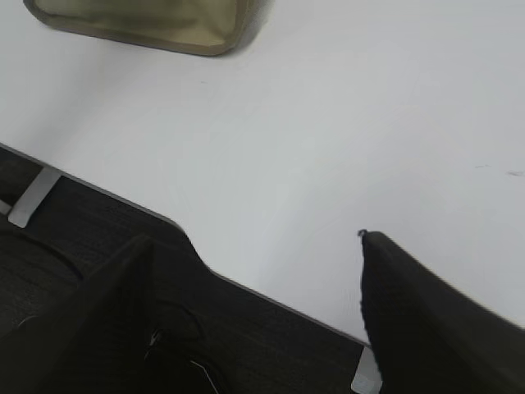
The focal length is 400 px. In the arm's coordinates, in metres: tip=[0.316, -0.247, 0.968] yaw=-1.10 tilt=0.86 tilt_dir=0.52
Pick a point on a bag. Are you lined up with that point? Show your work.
Bag: pixel (207, 28)
Where the gripper would land if lowered straight down: (276, 354)
Error right in the picture ≈ -0.056 m
Error up in the picture ≈ 0.270 m
Picture right, in the arm's axes = (cos(yaw), sin(yaw)) = (cos(-1.10), sin(-1.10)) = (0.454, -0.891)
Picture up, in the arm's axes = (-sin(yaw), cos(yaw)) = (0.891, 0.454)
Move = error right * picture right + error up * picture up = -0.056 * (0.454, -0.891) + 0.270 * (0.891, 0.454) = (0.215, 0.172) m
New position = tip + move = (0.316, -0.247) + (0.215, 0.172) = (0.531, -0.075) m
Length of the move = sqrt(0.215^2 + 0.172^2) = 0.275 m
Lined up (within 0.02 m)? 0.275 >= 0.02, so no
